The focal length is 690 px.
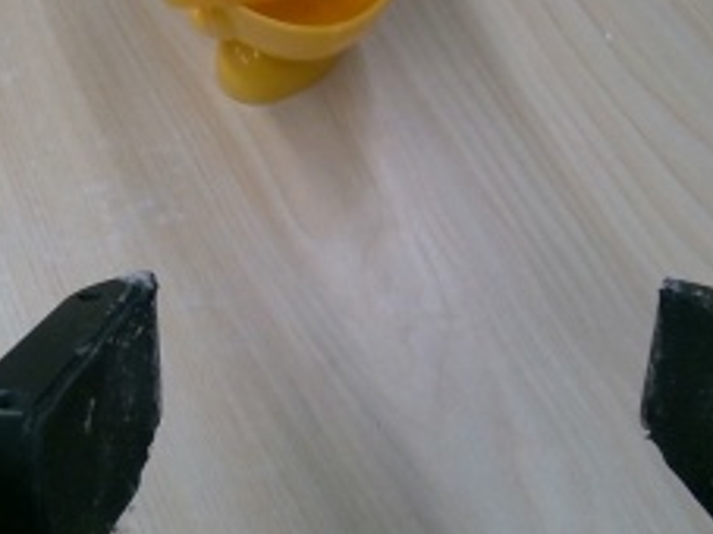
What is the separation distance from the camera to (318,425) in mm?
192

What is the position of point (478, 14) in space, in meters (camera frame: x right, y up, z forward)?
(0.045, 0.093, 0.252)

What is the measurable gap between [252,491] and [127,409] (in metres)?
0.11

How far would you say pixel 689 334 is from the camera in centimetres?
9.0

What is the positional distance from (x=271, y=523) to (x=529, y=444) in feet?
0.25

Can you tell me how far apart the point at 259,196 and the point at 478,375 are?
87mm

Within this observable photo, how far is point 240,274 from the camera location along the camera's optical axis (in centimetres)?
20.6

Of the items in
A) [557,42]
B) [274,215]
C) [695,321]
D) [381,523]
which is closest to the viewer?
[695,321]

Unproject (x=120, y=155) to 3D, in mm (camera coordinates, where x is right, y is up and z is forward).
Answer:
(-75, 36, 216)

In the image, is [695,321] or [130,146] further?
[130,146]

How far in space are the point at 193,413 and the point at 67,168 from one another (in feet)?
0.29

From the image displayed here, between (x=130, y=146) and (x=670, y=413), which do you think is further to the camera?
(x=130, y=146)

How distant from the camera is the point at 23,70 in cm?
22.3

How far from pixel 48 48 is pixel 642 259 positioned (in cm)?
20.9

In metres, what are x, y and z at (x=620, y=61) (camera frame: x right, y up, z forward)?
(0.096, 0.075, 0.251)

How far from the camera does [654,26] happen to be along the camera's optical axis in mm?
259

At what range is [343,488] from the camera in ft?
0.61

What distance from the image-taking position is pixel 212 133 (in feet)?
0.73

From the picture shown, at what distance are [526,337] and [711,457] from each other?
0.12 m

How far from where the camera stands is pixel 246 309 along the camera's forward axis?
0.662 feet

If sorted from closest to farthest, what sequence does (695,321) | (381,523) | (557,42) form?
(695,321)
(381,523)
(557,42)

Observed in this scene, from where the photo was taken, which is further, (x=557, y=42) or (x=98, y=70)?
(x=557, y=42)

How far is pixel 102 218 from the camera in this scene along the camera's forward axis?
207mm
